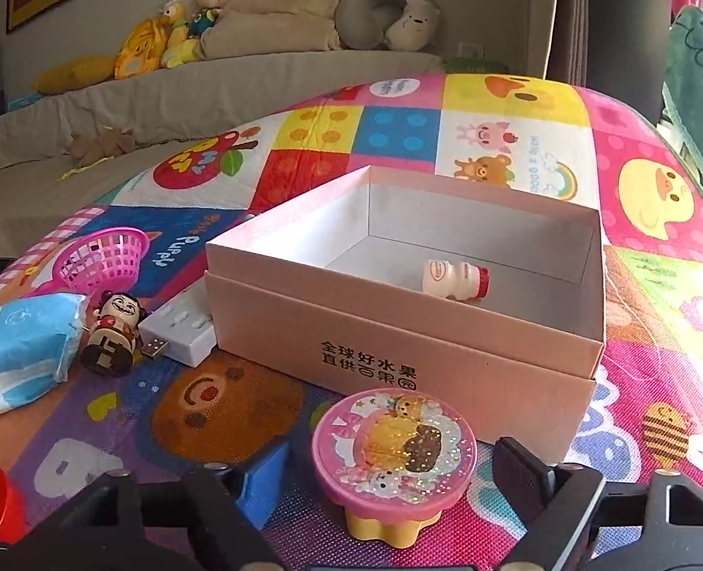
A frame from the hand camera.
Query: From this vantage point, how far off is the surface at (236, 538), in cm?
Result: 6.4
Query: I need the actual distance from the surface at (236, 538) to the surface at (104, 512), not the on-screen one. Use cm.
Result: 3.3
Query: How far are the surface at (329, 366) and the surface at (470, 281) from each other, in cm?
Result: 12.3
